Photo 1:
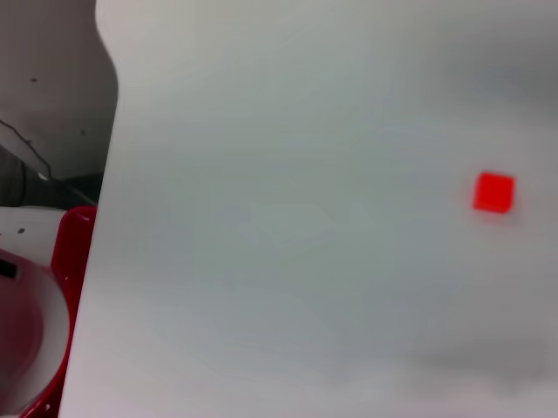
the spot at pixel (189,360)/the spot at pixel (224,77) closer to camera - the spot at pixel (189,360)
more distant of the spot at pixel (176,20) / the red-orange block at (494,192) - the spot at pixel (176,20)
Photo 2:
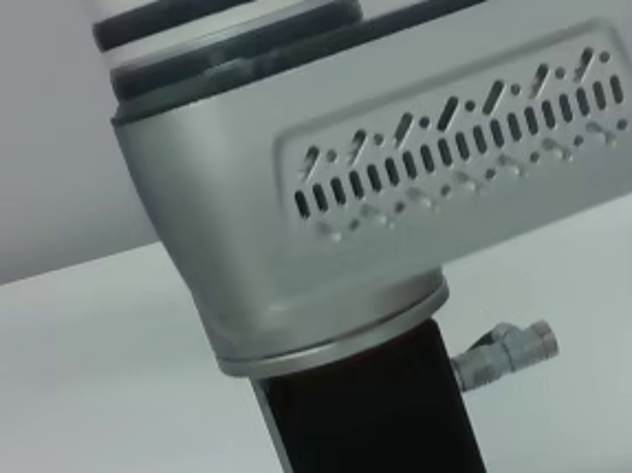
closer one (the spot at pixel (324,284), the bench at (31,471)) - the spot at pixel (324,284)
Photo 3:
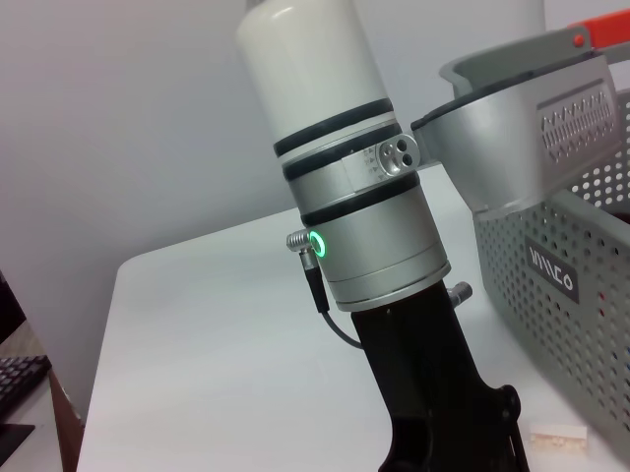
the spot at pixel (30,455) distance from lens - 31 in
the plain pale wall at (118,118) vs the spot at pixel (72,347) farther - the spot at pixel (72,347)
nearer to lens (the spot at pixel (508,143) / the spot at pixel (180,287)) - the spot at pixel (508,143)
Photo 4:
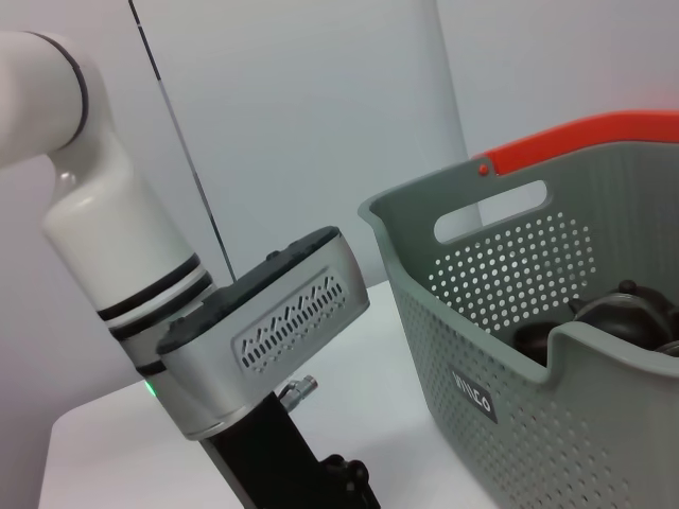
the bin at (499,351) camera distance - 13 in
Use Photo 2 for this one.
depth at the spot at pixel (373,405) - 11 in
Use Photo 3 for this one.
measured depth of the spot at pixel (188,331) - 22 in
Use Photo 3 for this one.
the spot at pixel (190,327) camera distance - 23 in
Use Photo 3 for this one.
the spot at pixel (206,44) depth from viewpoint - 27 in
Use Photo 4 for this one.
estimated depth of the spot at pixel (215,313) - 12 in
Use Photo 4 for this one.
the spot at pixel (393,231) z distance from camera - 21 in
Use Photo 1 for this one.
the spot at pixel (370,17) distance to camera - 12 in
